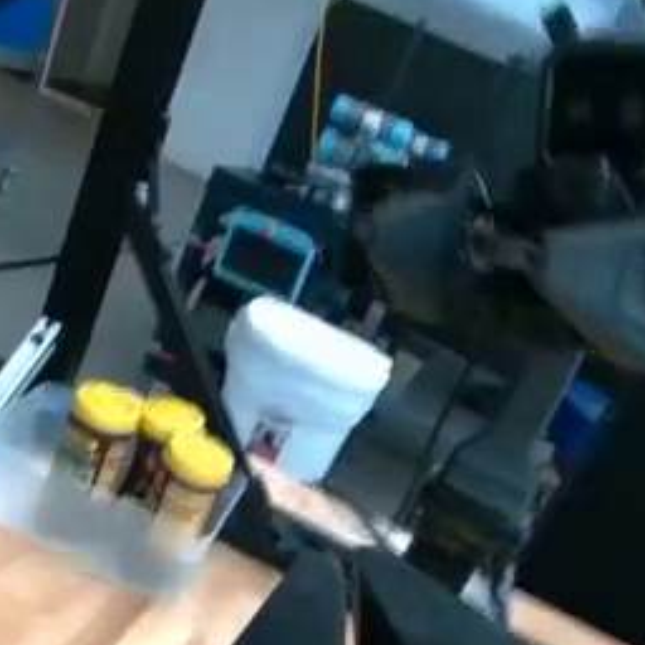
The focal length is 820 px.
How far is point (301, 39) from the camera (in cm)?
405.7
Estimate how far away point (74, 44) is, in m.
4.450
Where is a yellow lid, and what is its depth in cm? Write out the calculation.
Pixel: (197, 457)
Edges: (168, 443), (231, 475)
Size in the image = √((231 - 168)² + (475 - 443)²) = 71 px
Physical size ≈ 4.7 cm
Distance from the camera = focal length · physical size / size in the image = 820 · 4.7 / 71 = 54.3 cm
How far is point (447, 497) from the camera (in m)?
0.596
